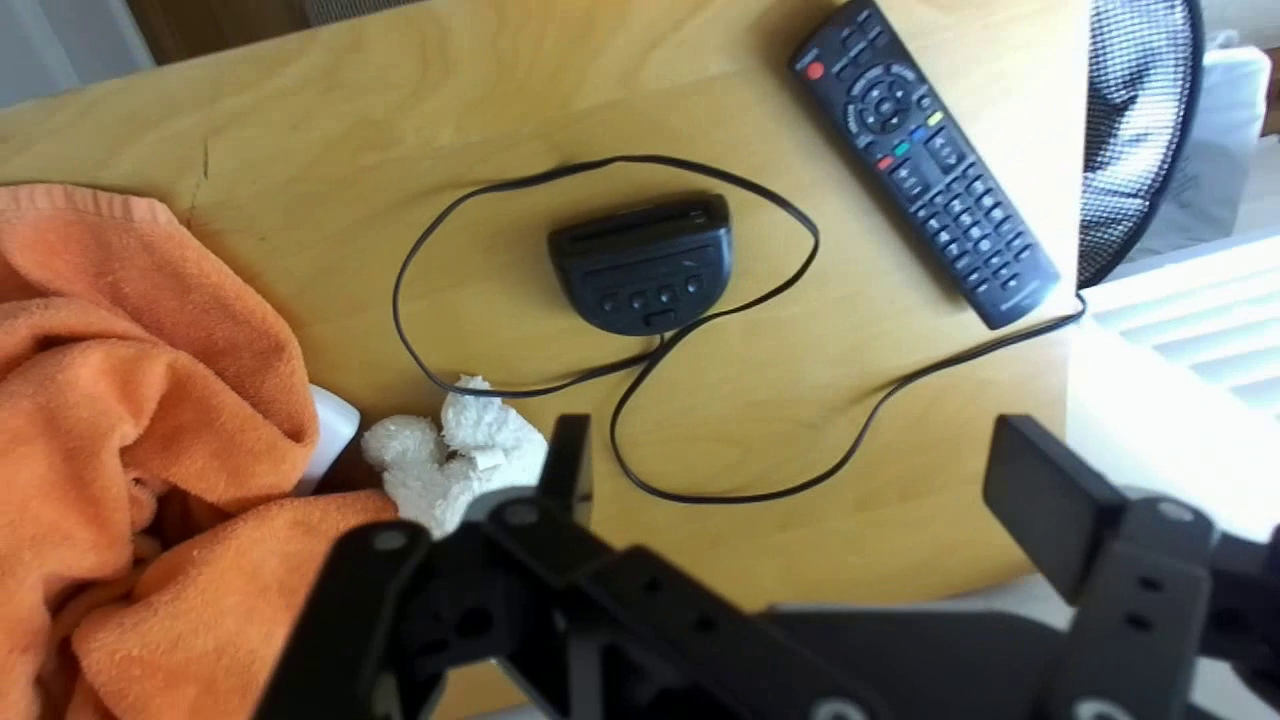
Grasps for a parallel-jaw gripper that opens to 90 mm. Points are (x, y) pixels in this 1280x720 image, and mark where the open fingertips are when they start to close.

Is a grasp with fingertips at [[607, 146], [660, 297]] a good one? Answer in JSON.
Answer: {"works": false, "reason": "finger_hits_object"}

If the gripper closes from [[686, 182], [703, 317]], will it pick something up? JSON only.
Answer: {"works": true}

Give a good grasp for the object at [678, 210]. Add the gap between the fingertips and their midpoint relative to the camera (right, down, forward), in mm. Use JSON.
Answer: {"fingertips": [[645, 185], [653, 339]], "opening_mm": 90, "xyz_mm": [4, -54, 407]}

